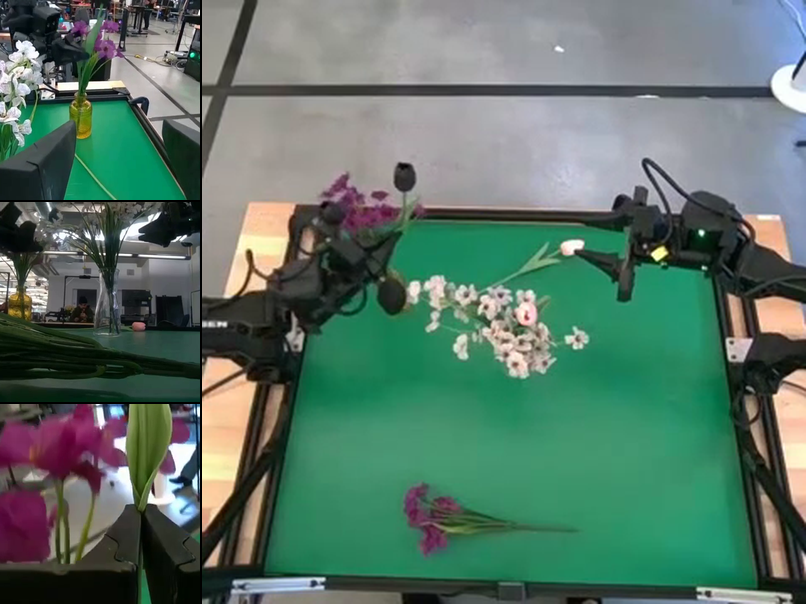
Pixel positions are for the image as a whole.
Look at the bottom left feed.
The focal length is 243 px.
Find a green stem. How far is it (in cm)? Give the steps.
Pixel: (148, 411)
Edges: (128, 422), (172, 425)
Apparent span = sqrt((172 - 128)^2 + (425 - 422)^2) = 44 px
Physical span: about 1.8 cm
Distance = focal length * physical span / apparent span = 243 * 1.8 / 44 = 9.9 cm
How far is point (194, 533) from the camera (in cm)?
49.9
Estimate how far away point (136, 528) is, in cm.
7.8
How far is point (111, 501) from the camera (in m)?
2.884
